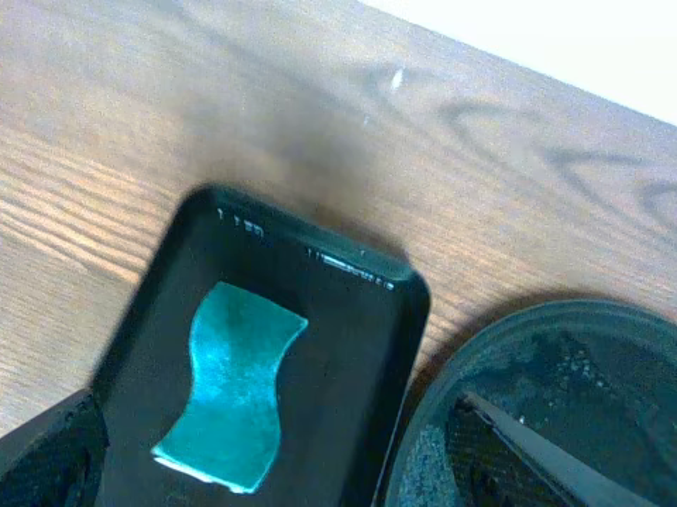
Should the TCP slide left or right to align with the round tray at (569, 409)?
Right!

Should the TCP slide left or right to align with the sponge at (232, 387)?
Left!

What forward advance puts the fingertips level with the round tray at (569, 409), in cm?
Approximately 19.0 cm.

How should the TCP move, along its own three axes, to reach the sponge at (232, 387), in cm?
2.8 cm to the left, 13.1 cm down, 15.2 cm forward.

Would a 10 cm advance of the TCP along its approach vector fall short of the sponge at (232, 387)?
yes

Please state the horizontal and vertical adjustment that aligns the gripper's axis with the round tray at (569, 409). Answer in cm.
22.4 cm to the right, 18.8 cm down.

